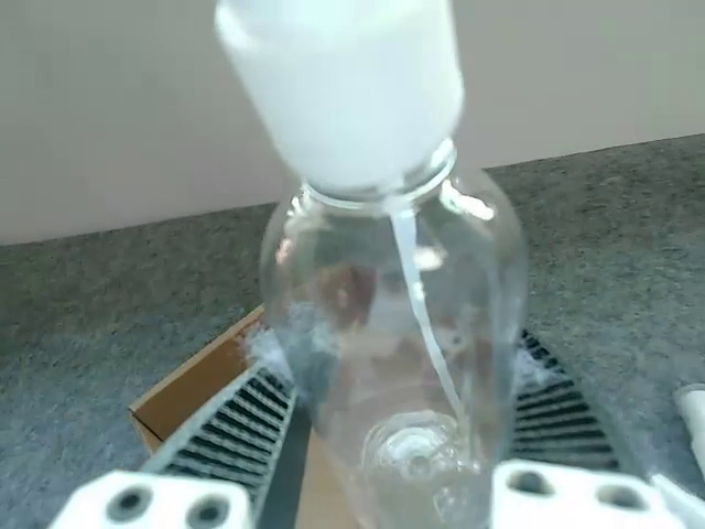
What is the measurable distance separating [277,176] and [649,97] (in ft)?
0.963

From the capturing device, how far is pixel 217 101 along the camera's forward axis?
1.246 feet

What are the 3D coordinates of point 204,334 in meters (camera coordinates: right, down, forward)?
(-0.105, 0.051, 0.353)

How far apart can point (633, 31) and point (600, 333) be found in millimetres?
207

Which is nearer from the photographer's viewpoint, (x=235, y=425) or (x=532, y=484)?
(x=532, y=484)

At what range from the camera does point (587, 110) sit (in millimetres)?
376

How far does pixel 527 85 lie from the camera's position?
14.31 inches

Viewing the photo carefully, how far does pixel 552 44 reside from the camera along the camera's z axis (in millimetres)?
343

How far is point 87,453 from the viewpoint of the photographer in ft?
1.000

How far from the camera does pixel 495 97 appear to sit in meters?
0.370

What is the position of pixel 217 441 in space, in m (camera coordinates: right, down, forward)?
(-0.025, 0.033, 0.092)

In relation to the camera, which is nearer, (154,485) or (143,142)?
(154,485)

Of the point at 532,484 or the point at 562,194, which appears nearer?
the point at 532,484

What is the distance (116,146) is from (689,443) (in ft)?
1.424

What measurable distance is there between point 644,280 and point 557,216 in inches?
2.99

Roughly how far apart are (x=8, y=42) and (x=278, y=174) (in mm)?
212

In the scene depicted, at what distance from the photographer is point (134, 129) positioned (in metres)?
0.399

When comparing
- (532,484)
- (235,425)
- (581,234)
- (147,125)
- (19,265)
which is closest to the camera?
(532,484)

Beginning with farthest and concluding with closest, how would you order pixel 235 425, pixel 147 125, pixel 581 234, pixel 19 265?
pixel 19 265, pixel 147 125, pixel 581 234, pixel 235 425

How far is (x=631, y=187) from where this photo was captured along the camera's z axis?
36.1 cm

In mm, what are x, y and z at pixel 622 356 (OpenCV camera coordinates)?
(148, 51, 273)

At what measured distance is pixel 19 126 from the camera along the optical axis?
15.75 inches

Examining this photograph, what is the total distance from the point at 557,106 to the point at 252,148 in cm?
23.9
